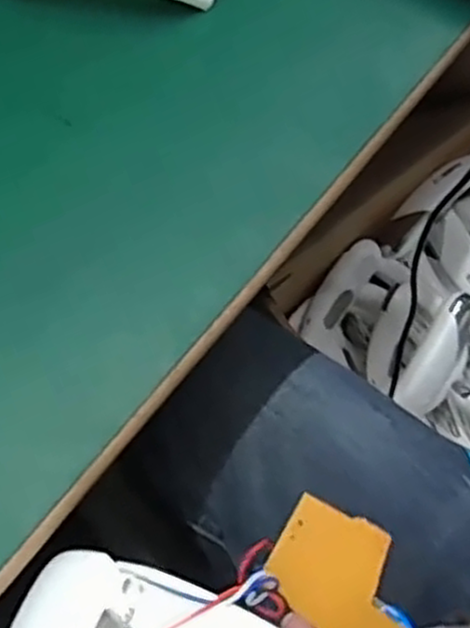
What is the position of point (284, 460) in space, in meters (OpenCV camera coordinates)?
(0.027, 0.082, 0.441)

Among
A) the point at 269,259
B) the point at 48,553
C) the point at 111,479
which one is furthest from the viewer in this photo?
the point at 111,479

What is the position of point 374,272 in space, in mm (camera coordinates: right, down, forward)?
(189, -62, 1000)

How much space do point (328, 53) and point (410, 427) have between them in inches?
9.27

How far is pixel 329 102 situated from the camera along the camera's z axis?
0.370m

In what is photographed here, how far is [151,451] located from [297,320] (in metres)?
0.540

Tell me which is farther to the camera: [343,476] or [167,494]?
[167,494]

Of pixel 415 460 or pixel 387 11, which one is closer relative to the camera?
pixel 387 11

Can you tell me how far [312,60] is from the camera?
38.0 cm

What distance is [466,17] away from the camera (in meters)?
0.380

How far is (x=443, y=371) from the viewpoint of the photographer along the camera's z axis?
890mm

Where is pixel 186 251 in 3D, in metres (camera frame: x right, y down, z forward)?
(-0.022, -0.030, 0.324)

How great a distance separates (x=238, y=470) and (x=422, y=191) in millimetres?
638

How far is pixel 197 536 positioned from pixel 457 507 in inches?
6.22

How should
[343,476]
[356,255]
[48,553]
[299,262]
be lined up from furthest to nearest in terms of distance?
[356,255] → [299,262] → [343,476] → [48,553]

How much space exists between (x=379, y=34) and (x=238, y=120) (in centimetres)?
9.8

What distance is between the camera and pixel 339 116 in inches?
14.32

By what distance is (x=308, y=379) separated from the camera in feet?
1.563

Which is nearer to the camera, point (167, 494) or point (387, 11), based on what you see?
point (387, 11)

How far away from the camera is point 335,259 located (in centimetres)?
94.0

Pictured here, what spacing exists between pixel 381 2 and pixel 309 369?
23.4 centimetres

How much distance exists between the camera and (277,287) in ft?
2.722

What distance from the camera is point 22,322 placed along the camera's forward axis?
11.95 inches
